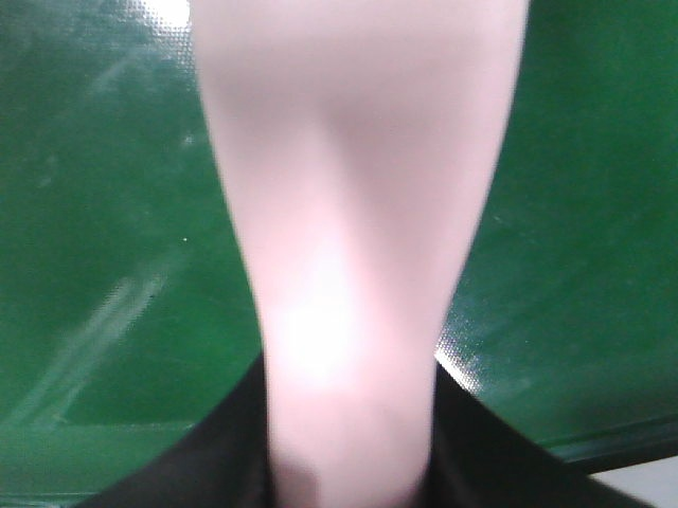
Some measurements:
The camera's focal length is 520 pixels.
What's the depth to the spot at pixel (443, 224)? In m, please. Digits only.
0.083
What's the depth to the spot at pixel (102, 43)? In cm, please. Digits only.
14.1
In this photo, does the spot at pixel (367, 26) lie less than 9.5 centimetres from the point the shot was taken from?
Yes
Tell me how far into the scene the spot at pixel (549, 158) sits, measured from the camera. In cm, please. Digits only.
15.4
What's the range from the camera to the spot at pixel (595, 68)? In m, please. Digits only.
0.144
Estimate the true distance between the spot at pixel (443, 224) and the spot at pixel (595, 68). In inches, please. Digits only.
3.6
